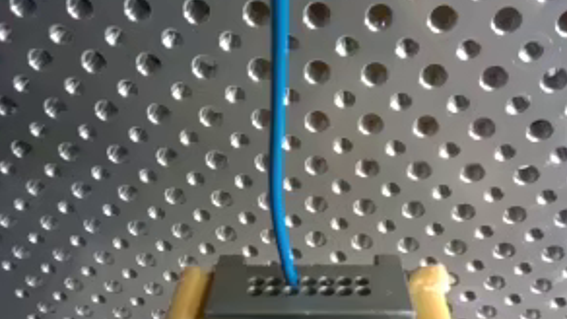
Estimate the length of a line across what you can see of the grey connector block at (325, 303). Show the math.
Real size ~ 4.0 cm
Edge pixels: (208, 303), (410, 303)
Size in pixels = 410 - 208 = 202 px
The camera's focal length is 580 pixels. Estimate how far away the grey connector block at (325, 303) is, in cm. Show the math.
Depth = focal length * real size / size in pixels = 580 * 4.0 / 202 = 11.5 cm
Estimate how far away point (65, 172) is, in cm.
24.4
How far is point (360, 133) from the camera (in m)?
0.22
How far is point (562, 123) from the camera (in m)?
0.21
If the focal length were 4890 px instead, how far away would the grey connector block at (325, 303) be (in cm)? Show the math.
Depth = focal length * real size / size in pixels = 4890 * 4.0 / 202 = 96.8 cm
